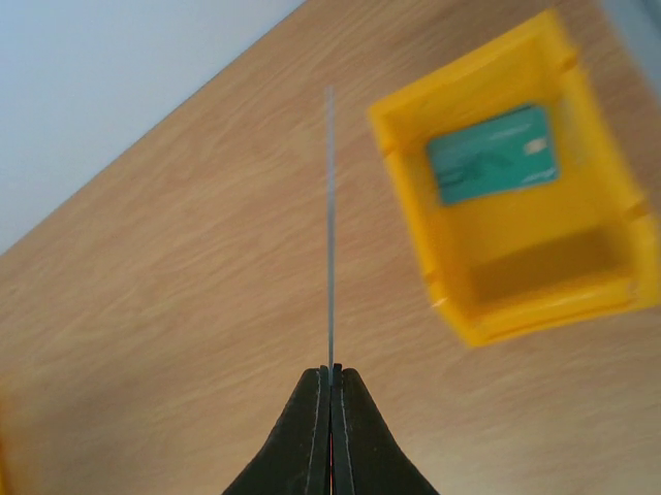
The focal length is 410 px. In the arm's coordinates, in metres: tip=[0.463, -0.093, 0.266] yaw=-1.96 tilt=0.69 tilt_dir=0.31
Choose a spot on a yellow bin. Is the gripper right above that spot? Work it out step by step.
Yellow bin: pixel (561, 252)
Where the gripper would land: (477, 308)
Gap right in the picture ≈ 0.055 m
Gap up in the picture ≈ 0.040 m
Picture right, in the arm's axes = (cos(yaw), sin(yaw)) = (cos(-1.96), sin(-1.96)) = (-0.379, -0.925)
Picture up, in the arm's axes = (-sin(yaw), cos(yaw)) = (0.925, -0.379)
Move = gap right · picture right + gap up · picture up = 0.055 · (-0.379, -0.925) + 0.040 · (0.925, -0.379) = (0.016, -0.066) m
Goal = tip + move = (0.463, -0.093) + (0.016, -0.066) = (0.479, -0.159) m
Distance to move = √(0.016² + (-0.066)²) = 0.068 m
Lined up (within 0.02 m)? 0.068 ≥ 0.02, so no
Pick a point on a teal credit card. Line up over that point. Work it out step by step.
Teal credit card: pixel (503, 154)
Where the gripper would land: (477, 308)
Gap right in the picture ≈ 0.019 m
Gap up in the picture ≈ 0.114 m
Picture right, in the arm's axes = (cos(yaw), sin(yaw)) = (cos(-1.96), sin(-1.96)) = (-0.379, -0.925)
Picture up, in the arm's axes = (-sin(yaw), cos(yaw)) = (0.925, -0.379)
Move = gap right · picture right + gap up · picture up = 0.019 · (-0.379, -0.925) + 0.114 · (0.925, -0.379) = (0.098, -0.061) m
Goal = tip + move = (0.463, -0.093) + (0.098, -0.061) = (0.561, -0.154) m
Distance to move = √(0.098² + (-0.061)²) = 0.115 m
Lined up to begin with (within 0.02 m)? 0.115 ≥ 0.02, so no
